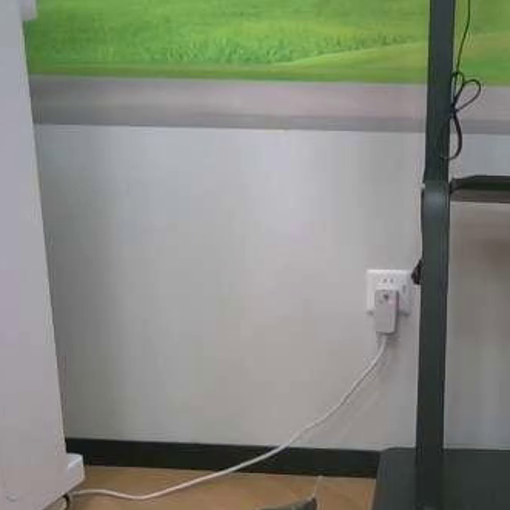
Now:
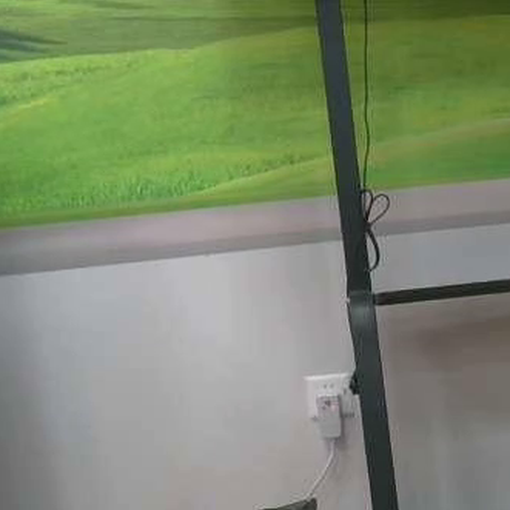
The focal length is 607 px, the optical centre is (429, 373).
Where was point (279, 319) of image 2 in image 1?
[349, 206]
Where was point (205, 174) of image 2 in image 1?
[295, 45]
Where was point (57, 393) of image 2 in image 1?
[126, 250]
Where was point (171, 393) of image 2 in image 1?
[234, 266]
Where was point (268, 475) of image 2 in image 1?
[317, 362]
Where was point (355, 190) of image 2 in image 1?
[446, 70]
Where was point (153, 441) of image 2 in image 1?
[211, 311]
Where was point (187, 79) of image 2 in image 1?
out of view
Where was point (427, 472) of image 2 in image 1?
[474, 383]
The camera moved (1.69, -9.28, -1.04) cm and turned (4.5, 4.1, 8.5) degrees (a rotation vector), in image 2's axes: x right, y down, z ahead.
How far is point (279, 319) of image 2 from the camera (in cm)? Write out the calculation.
Match in image 1: (349, 206)
Lens distortion: small
Corrected for the turn = (349, 206) rotated by (-4.5, -4.1, -8.5) degrees = (286, 271)
Disparity in y = 271 − 319 = -48 px
Pixels from centre = 271 − 373 = -102 px
Depth = (focal length × move down − pixels from centre × move ahead) ÷ disparity = (607 × (-9.28) − (-102) × (-1.04)) ÷ (-48) = (-5632.96 − 106.08) ÷ (-48) = -5739.04 ÷ (-48) = 119.6 cm
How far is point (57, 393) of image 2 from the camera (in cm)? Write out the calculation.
Match in image 1: (126, 250)
Lens distortion: small
Corrected for the turn = (126, 250) rotated by (-4.5, -4.1, -8.5) degrees = (61, 345)
Disparity in y = 345 − 393 = -48 px
Pixels from centre = 345 − 373 = -28 px
Depth = (focal length × move down − pixels from centre × move ahead) ÷ disparity = (607 × (-9.28) − (-28) × (-1.04)) ÷ (-48) = (-5632.96 − 29.12) ÷ (-48) = -5662.08 ÷ (-48) = 118.0 cm
